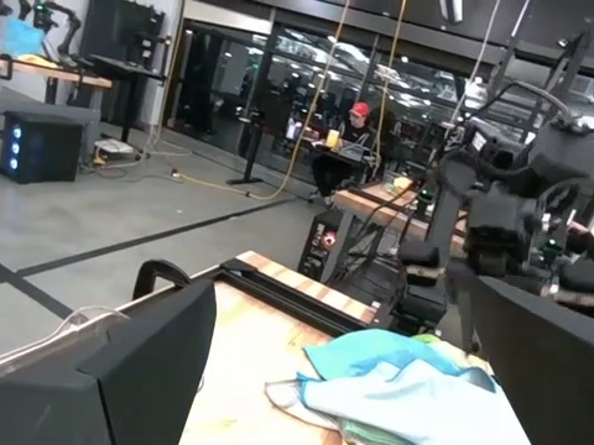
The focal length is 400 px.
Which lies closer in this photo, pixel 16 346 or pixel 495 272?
pixel 495 272

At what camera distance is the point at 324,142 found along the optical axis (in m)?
4.60

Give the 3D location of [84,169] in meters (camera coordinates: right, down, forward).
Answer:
(-1.972, -0.489, 3.747)

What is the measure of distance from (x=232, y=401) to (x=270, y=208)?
12.870 feet

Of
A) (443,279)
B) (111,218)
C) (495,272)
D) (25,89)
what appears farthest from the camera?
(25,89)

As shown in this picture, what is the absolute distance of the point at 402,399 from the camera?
1.755ft

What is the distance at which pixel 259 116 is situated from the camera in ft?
16.19

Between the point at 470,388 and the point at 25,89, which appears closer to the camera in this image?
the point at 470,388

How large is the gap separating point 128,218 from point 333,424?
2.89 metres

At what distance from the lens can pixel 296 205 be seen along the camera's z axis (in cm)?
484.2

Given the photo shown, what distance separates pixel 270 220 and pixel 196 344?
13.007ft

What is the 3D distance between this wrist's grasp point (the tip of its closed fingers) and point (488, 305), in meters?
0.04

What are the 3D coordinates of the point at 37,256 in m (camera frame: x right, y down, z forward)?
(-1.437, 0.189, 2.229)

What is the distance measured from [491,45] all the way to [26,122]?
456.3 centimetres

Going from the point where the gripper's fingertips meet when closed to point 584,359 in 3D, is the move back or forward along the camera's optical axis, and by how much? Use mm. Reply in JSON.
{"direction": "back", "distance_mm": 43}

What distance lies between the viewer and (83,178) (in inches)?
140.03

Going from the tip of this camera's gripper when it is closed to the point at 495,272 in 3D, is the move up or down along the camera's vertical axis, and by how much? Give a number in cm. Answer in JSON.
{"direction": "down", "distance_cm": 2.7}

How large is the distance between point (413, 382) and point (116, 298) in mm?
1909

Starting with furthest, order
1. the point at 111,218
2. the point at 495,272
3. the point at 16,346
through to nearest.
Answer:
the point at 111,218 > the point at 16,346 > the point at 495,272

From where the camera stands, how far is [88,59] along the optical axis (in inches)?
142.37

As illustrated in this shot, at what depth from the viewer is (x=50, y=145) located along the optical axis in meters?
3.13

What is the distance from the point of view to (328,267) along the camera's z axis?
2.30m

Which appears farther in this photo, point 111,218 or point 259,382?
point 111,218

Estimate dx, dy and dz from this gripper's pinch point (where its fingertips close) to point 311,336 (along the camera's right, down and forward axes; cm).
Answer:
(1.4, 18.5, 60.5)

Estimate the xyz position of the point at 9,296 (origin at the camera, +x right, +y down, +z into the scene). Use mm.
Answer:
(-1339, 343, 1869)

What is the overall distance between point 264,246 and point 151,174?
1646 millimetres

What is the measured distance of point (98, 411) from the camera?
0.190ft
